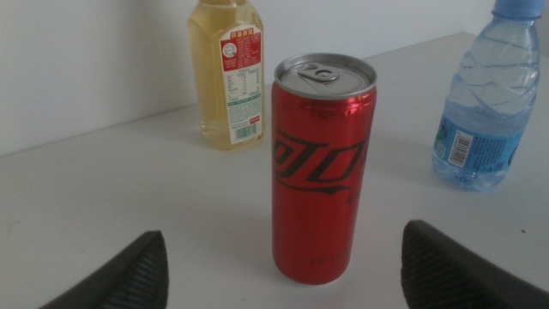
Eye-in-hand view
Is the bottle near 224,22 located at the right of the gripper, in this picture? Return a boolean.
false
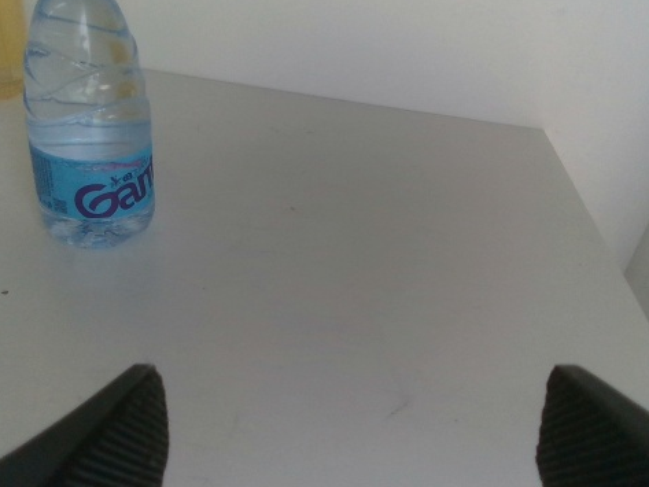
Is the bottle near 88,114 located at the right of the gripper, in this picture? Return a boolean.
false
